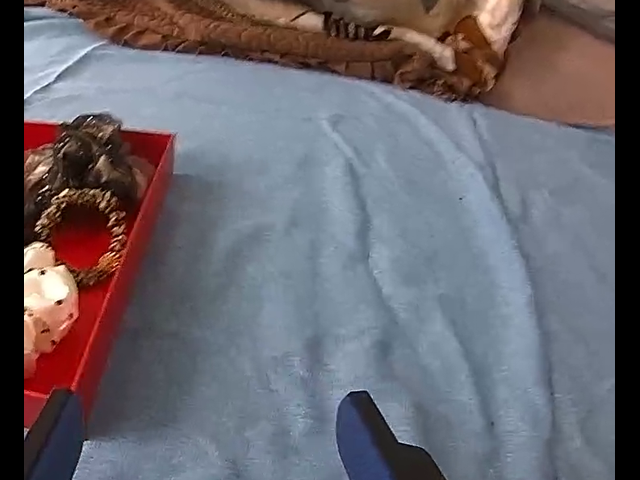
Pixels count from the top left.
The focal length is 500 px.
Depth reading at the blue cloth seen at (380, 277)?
Close to 0.33 m.

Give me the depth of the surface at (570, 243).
The surface at (570, 243) sits about 0.41 m away.

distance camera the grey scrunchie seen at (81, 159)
0.28 m or so.

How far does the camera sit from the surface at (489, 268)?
Somewhere near 0.36 m.

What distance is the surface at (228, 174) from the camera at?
The surface at (228, 174) sits about 0.39 m away.

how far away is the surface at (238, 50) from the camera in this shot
Its depth is about 0.60 m.

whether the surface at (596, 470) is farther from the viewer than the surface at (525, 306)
No.

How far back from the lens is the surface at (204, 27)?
Around 0.57 m.

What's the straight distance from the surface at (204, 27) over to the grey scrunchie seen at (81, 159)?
Estimated: 0.36 m.

